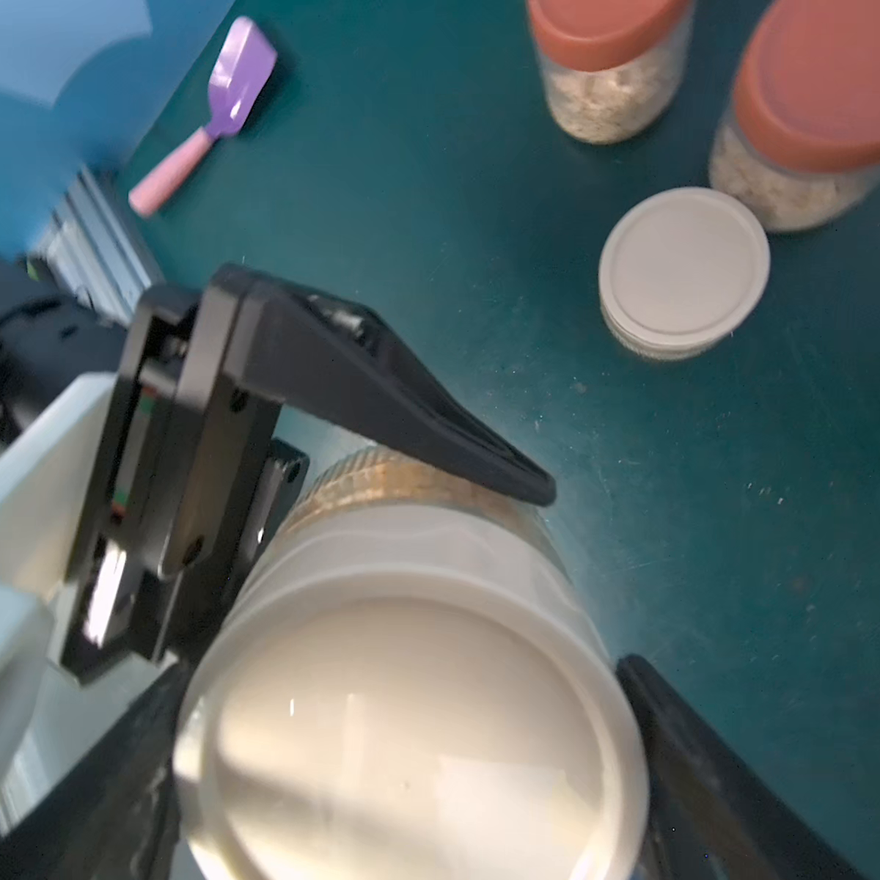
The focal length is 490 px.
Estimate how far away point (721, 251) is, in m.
0.256
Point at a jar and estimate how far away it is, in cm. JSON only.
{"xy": [370, 481], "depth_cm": 11.1}
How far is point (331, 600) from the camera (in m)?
0.078
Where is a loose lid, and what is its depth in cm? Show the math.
Pixel: (685, 270)
Edge pixels: (635, 206), (727, 335)
Size in pixels = √((727 - 635)² + (335 - 206)²) = 158 px
Physical size ≈ 8.1 cm
Depth = focal length × physical size / size in pixels = 490 × 8.1 / 158 = 25.1 cm
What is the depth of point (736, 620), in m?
0.310
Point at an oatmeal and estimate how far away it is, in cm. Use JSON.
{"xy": [453, 493], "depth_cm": 10.9}
